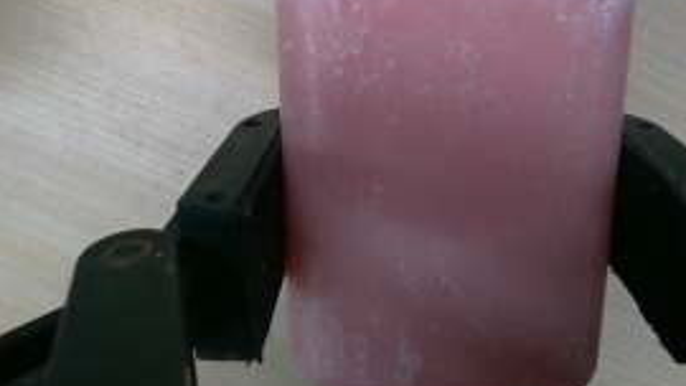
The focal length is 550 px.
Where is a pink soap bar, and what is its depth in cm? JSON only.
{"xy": [456, 29], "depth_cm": 7.7}
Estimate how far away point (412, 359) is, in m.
0.09
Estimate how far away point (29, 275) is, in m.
0.16
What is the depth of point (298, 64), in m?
0.08
